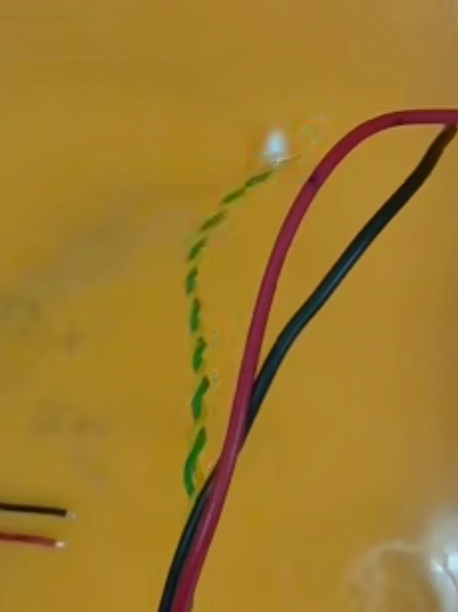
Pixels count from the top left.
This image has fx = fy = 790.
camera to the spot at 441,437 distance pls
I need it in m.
The depth is 0.201 m.
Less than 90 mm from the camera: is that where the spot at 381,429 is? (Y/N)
N
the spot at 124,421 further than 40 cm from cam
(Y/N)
N
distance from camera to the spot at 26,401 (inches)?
The depth is 7.4 in.
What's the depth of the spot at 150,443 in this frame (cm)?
Close to 19.4 cm.
